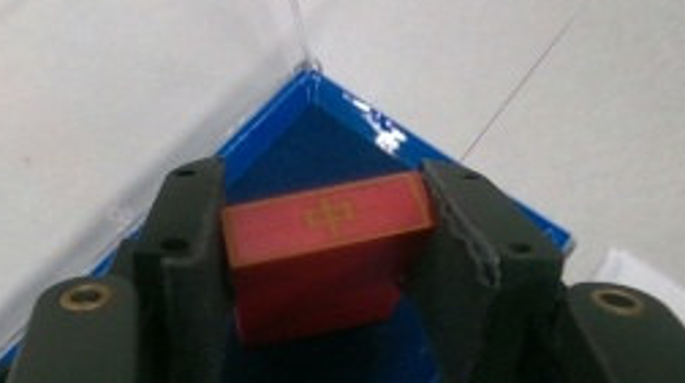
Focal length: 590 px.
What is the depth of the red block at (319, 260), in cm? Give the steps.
True size ~ 2.8 cm
Endpoints: (234, 278), (423, 240)
Size in the image = sqrt((423 - 234)**2 + (278 - 240)**2) = 193 px
Distance from the camera = focal length * true size / size in the image = 590 * 2.8 / 193 = 8.6 cm
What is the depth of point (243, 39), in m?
0.188
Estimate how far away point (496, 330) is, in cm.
7.6
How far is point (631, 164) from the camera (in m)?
0.174
